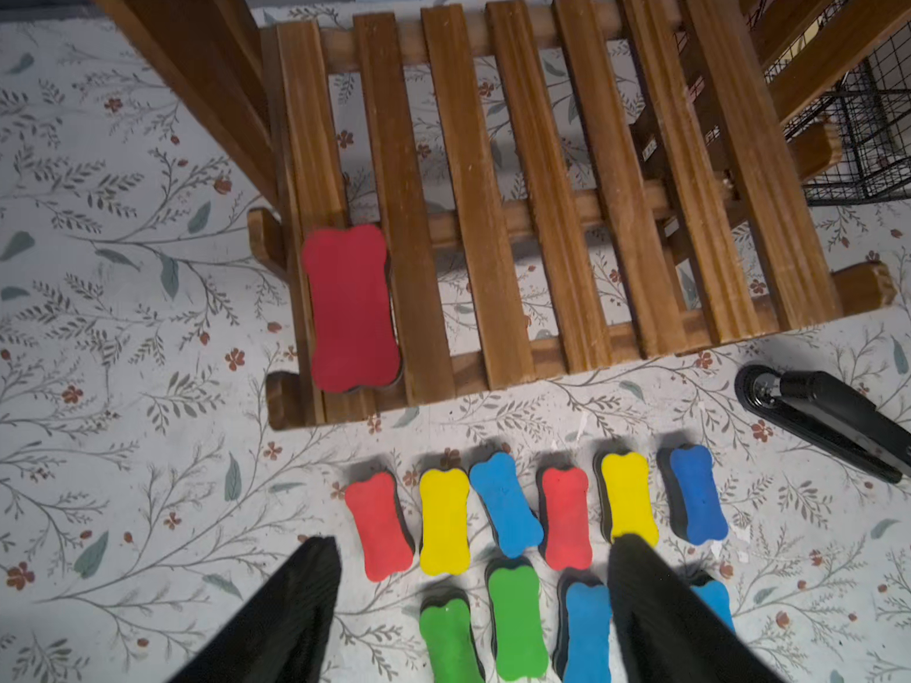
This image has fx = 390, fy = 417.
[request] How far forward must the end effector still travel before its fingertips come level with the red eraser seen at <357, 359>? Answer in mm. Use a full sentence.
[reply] The forward offset of the red eraser seen at <357, 359> from the gripper's fingertips along the approach axis is 85 millimeters.
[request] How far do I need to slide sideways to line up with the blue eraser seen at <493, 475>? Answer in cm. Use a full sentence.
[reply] The left/right gap between the gripper fingers and the blue eraser seen at <493, 475> measures 2.1 centimeters right.
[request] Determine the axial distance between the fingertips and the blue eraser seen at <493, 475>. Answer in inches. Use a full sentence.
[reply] The approach depth from the fingertips to the blue eraser seen at <493, 475> is about 6.6 inches.
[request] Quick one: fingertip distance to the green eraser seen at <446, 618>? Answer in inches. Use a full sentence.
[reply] The green eraser seen at <446, 618> lies roughly 9.7 inches from the fingertips.
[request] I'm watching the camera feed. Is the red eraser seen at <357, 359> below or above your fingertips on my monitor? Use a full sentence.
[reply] The red eraser seen at <357, 359> appears above the fingertips in the photo.
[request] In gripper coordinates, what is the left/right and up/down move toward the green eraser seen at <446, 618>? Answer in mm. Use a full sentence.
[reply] The sideways and vertical offset from the gripper's axis to the green eraser seen at <446, 618> is 15 millimeters left and 220 millimeters down.
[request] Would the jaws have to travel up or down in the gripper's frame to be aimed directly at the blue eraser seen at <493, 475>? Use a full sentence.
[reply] In the tool frame, pointing straight at the blue eraser seen at <493, 475> requires the gripper to move down.
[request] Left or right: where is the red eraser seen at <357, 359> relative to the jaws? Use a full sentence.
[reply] To bring the tool in line with the red eraser seen at <357, 359>, nudge it left.
